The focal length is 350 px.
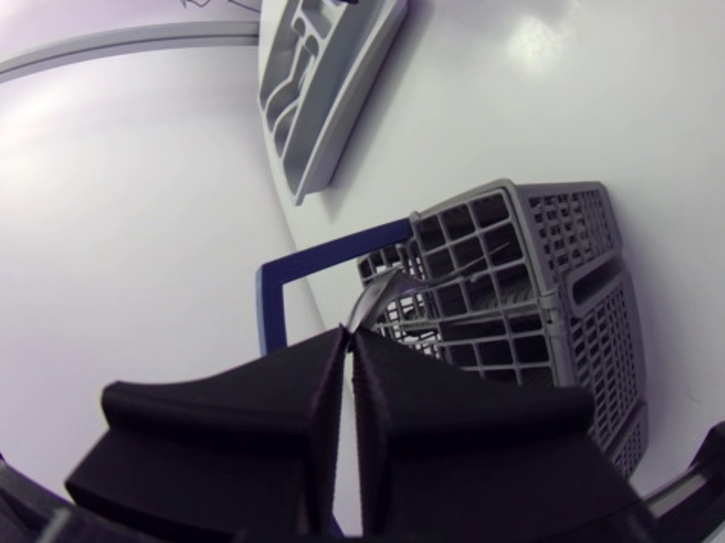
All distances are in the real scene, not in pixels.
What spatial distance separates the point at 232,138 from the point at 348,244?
841 mm

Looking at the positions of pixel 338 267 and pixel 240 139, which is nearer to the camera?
pixel 338 267

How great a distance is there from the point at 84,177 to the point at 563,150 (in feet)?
3.105

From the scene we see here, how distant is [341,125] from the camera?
0.414 metres

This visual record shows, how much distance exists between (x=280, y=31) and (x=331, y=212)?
0.343m

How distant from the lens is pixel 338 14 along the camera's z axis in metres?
0.331

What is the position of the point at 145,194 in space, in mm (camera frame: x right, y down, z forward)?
(-508, -173, 682)

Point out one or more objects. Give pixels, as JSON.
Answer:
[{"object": "thin silver utensil", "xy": [370, 295]}]

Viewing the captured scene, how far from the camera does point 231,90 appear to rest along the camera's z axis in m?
0.941

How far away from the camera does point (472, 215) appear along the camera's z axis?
0.478 feet

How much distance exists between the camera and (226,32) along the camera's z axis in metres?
0.704

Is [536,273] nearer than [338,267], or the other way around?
[536,273]

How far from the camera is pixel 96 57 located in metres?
0.558

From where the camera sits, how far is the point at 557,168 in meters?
0.214

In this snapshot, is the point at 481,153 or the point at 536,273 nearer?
the point at 536,273

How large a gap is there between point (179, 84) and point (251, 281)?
0.736 m

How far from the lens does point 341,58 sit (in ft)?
1.276

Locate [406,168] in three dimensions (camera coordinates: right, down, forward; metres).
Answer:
(0.049, -0.112, 0.365)
